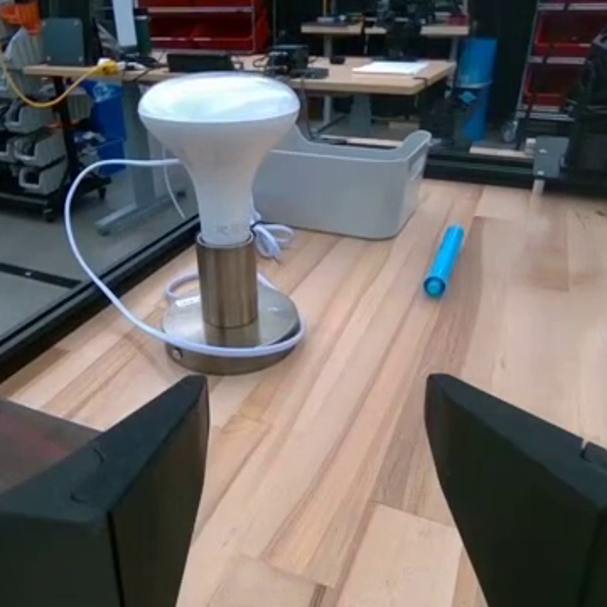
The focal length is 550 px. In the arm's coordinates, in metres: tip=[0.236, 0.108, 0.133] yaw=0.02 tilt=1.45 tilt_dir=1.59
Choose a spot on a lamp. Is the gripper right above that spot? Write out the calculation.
Lamp: pixel (218, 117)
Spot straight below the gripper: below the picture
Error right in the picture ~ -0.040 m
Error up in the picture ~ 0.218 m
Picture right, in the arm's axes = (cos(yaw), sin(yaw)) = (cos(0.02), sin(0.02)) = (1.000, 0.020)
Picture up, in the arm's axes = (-sin(yaw), cos(yaw)) = (-0.020, 1.000)
Move = error right * picture right + error up * picture up = -0.040 * (1.000, 0.020) + 0.218 * (-0.020, 1.000) = (-0.044, 0.217) m
Goal = tip + move = (0.236, 0.108) + (-0.044, 0.217) = (0.192, 0.325) m
Distance to move = sqrt((-0.044)**2 + 0.217**2) = 0.221 m
Lined up (within 0.02 m)? 0.221 >= 0.02, so no
